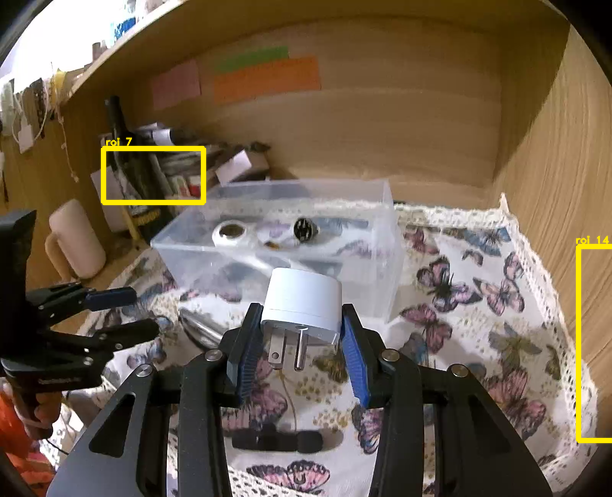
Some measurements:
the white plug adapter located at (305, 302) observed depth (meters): 0.10
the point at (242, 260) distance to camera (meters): 0.20
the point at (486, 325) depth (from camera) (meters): 0.17
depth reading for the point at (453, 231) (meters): 0.29
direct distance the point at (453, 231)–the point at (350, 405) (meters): 0.28
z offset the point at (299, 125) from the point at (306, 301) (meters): 0.27
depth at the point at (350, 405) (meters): 0.15
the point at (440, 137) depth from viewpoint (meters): 0.31
